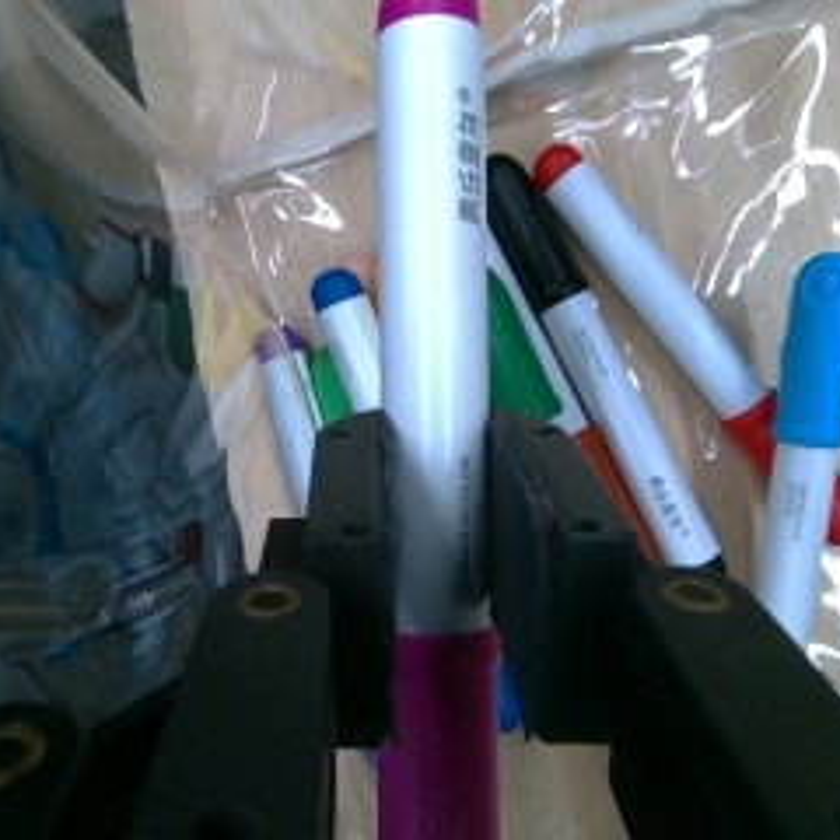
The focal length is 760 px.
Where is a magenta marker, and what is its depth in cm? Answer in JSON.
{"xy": [439, 761], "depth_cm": 9.7}
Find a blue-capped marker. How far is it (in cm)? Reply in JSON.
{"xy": [827, 309], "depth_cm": 18.2}
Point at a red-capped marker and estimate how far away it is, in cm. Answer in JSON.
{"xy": [568, 180], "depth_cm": 20.9}
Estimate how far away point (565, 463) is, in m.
0.089
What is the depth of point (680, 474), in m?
0.208
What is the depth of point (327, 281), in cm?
21.7
